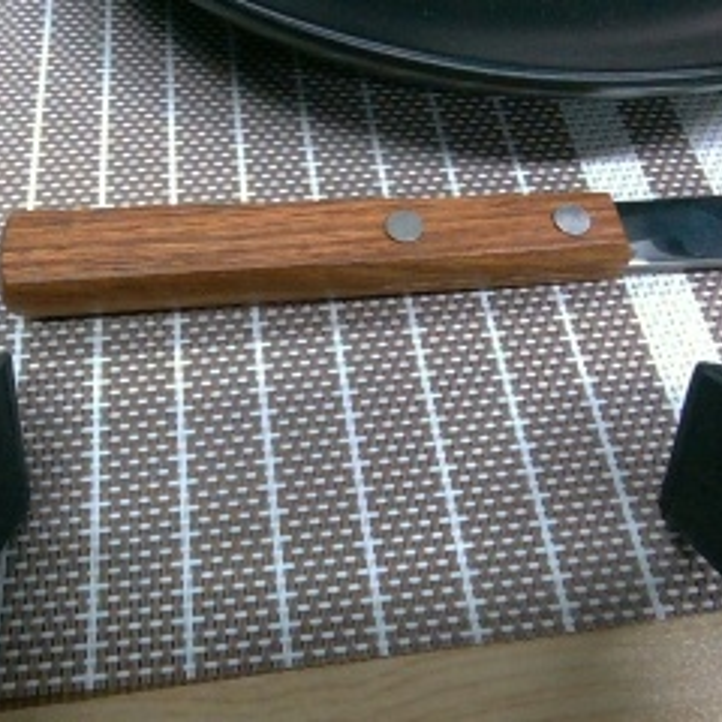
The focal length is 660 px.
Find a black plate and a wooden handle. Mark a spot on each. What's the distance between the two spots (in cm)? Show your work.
Black plate: at (533, 46), depth ≈ 10.7 cm
Wooden handle: at (172, 257), depth ≈ 9.8 cm
Offset in the image plane ≈ 6.8 cm
Depth offset = 10.7 - 9.8 = 0.9 cm
Total distance = √(offset in the image plane² + depth offset²) = √(6.8² + 0.9²) = 6.9 cm
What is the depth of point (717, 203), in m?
0.11
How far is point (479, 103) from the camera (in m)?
0.13
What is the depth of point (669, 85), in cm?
9.8
